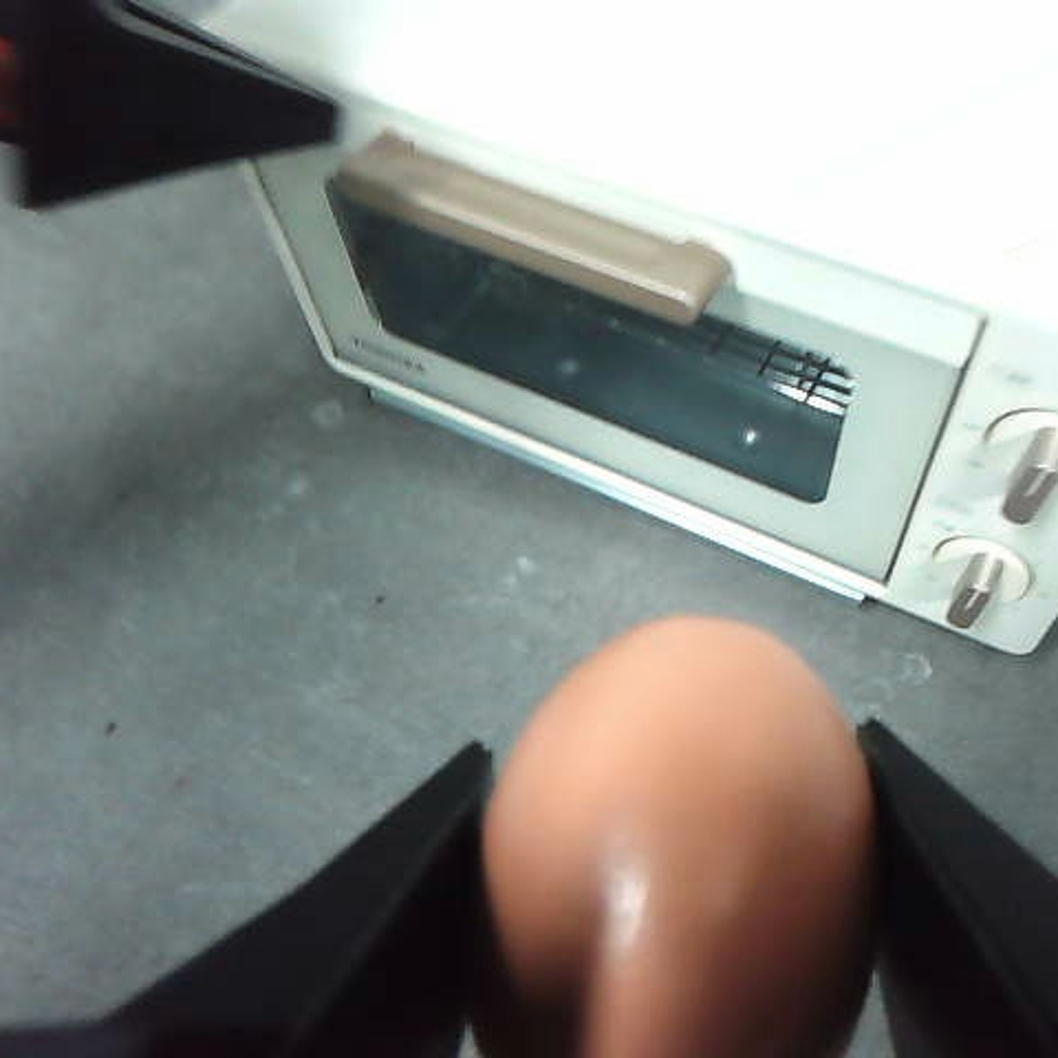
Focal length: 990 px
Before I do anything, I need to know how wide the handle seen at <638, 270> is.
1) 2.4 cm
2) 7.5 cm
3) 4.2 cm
1)
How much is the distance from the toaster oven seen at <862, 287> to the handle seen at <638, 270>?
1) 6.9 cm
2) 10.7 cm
1)
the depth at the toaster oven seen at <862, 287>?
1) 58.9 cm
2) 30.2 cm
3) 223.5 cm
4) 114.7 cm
2)
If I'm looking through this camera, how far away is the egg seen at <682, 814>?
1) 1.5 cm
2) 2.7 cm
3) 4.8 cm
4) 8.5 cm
4)
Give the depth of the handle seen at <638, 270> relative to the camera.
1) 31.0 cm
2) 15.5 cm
1)
